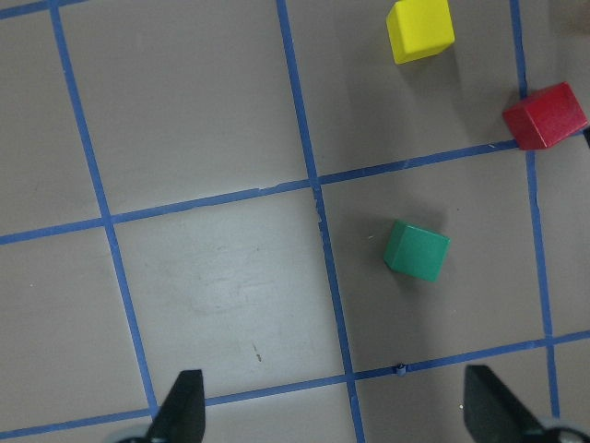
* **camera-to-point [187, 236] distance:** 49 centimetres
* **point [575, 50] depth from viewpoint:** 46 centimetres
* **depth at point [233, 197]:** 48 centimetres
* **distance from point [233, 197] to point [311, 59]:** 17 centimetres
